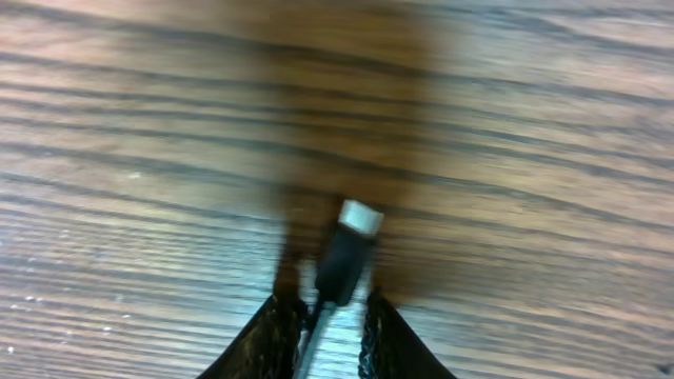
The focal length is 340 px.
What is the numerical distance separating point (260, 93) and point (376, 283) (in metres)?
0.058

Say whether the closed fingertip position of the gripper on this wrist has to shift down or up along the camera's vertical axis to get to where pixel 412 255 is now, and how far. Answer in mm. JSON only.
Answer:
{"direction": "up", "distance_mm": 17}

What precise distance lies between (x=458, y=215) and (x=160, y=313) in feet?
0.297

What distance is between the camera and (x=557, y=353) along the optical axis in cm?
9.9

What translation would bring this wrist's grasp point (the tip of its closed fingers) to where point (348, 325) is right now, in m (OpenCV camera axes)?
(0.004, 0.005, 0.005)

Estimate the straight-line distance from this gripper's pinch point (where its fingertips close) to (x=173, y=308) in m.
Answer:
0.048

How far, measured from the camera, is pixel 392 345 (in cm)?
6.6

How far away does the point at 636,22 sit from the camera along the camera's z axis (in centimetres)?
6.6

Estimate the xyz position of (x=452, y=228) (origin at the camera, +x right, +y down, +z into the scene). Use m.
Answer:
(0.030, 0.010, 0.086)

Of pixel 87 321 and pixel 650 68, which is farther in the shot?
pixel 87 321

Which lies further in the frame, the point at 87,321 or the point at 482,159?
the point at 87,321

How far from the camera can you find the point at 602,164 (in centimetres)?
7.7

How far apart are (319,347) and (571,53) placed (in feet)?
0.325

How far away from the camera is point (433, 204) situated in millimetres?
83

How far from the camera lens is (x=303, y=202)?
3.36 inches

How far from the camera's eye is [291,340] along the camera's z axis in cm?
8.7

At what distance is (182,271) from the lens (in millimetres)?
96

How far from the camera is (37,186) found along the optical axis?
0.089m

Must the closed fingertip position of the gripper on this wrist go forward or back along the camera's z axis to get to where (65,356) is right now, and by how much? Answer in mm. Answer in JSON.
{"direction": "forward", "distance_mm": 17}

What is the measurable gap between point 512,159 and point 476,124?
0.040 feet

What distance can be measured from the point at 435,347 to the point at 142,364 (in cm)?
9.4

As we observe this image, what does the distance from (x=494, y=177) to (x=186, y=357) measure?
10.6 cm

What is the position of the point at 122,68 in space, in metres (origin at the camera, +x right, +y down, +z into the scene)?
(-0.047, -0.027, 0.076)

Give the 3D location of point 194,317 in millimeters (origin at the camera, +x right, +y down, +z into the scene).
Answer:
(-42, 39, 102)

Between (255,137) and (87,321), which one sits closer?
(255,137)
